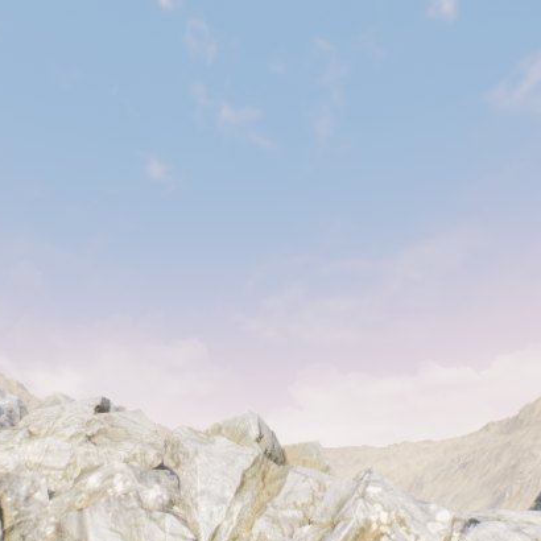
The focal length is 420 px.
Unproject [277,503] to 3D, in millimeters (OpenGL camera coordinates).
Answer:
(278, -14048, -24472)

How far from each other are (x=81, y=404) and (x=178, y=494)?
507 inches

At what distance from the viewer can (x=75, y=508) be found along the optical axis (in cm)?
2325

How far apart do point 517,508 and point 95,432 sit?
3140 inches

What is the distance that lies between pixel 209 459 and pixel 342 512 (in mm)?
9076

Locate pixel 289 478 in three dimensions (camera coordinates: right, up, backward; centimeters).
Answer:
(104, -1336, -2623)

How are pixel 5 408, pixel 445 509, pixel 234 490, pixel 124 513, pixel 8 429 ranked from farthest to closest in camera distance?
1. pixel 5 408
2. pixel 8 429
3. pixel 234 490
4. pixel 124 513
5. pixel 445 509

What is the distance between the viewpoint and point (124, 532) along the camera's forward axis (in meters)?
21.7

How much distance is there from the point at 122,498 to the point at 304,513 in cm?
1075

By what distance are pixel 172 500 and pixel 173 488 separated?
3.34 feet

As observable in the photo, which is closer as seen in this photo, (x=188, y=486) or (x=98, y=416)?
(x=188, y=486)

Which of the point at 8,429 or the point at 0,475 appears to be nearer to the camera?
the point at 0,475

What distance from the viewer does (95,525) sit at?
70.7 ft

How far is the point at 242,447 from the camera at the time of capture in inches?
1094

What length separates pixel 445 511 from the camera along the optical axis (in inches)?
806

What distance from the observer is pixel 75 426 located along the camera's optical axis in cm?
2783

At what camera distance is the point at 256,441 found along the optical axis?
2892cm

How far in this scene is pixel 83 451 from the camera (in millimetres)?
26387

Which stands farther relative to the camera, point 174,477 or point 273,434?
point 273,434

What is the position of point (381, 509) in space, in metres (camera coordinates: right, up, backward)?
(5.36, -12.03, -20.93)

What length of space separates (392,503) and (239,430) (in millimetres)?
11955

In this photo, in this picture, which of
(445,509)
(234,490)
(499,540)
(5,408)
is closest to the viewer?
(499,540)

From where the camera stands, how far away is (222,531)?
2222cm
